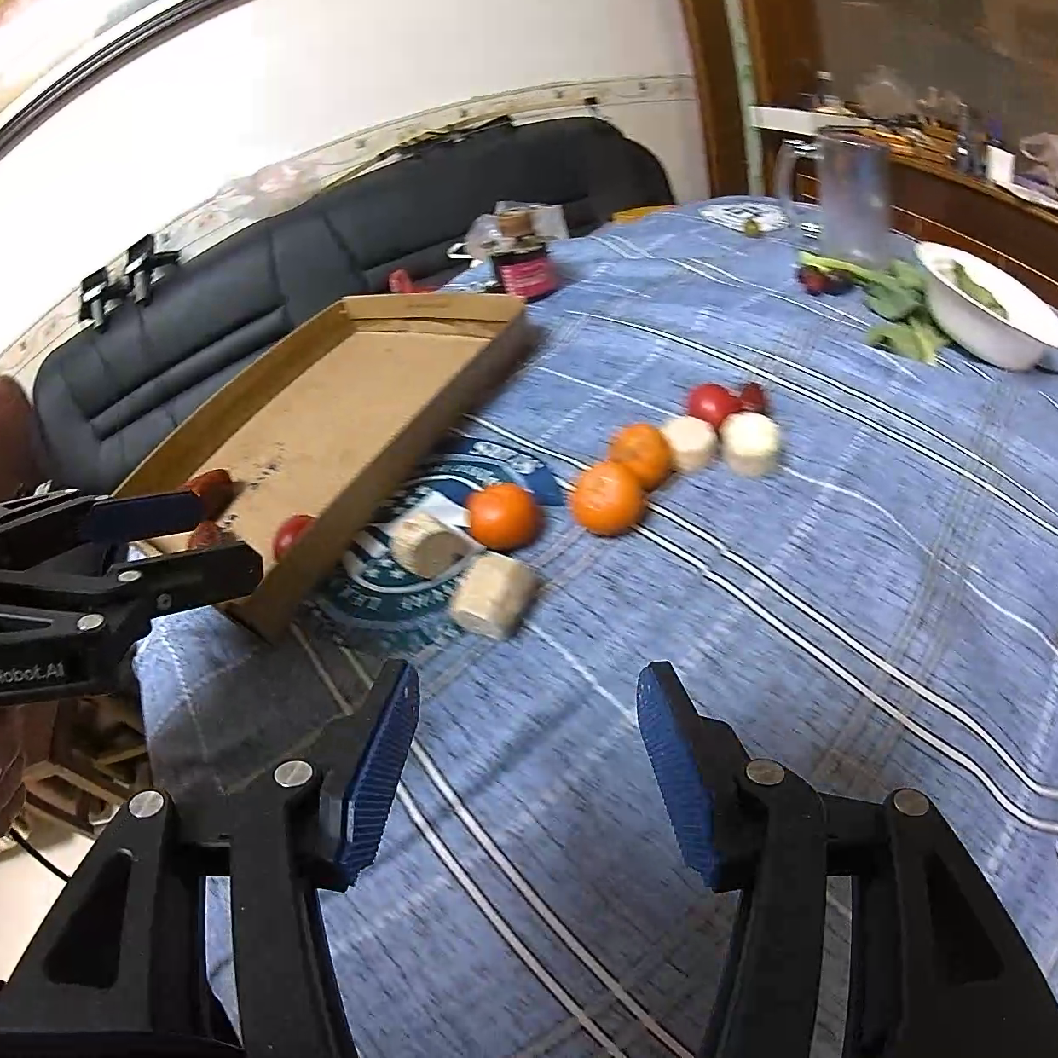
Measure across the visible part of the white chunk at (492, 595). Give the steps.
Real size ≈ 3.0 cm
Edges: (460, 579), (524, 611)
Apparent size = √((524 − 460)² + (611 − 579)²) = 72 px
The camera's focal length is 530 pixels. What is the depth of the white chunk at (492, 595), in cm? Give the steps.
Distance = focal length × real size ÷ apparent size = 530 × 3.0 ÷ 72 = 22.1 cm
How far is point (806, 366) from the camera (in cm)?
30.4
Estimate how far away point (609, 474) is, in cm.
23.7
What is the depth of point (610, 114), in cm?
121.0
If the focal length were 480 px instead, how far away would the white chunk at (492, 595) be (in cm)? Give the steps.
Distance = focal length × real size ÷ apparent size = 480 × 3.0 ÷ 72 = 20.0 cm
